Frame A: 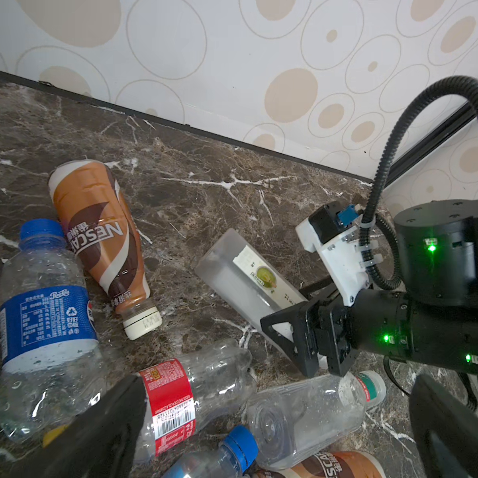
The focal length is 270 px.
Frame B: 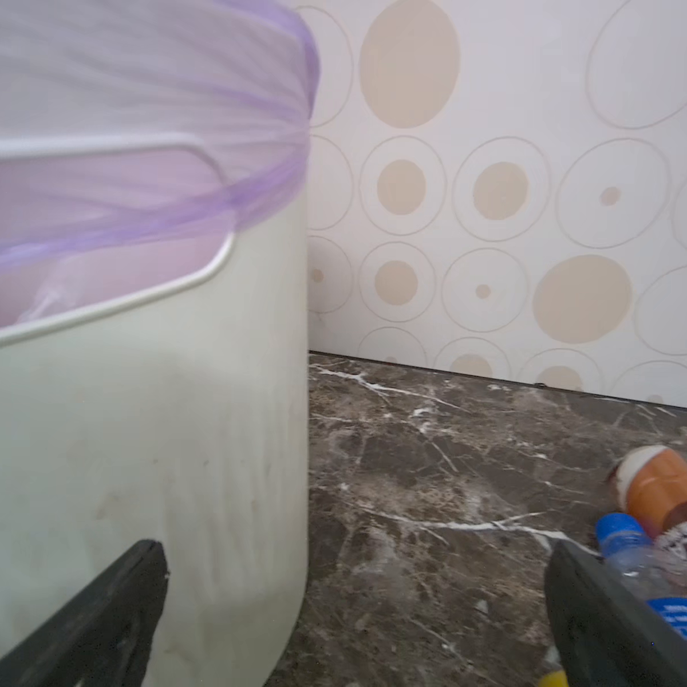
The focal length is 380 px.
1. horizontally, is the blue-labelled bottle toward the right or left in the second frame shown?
right
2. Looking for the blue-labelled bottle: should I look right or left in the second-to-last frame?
left
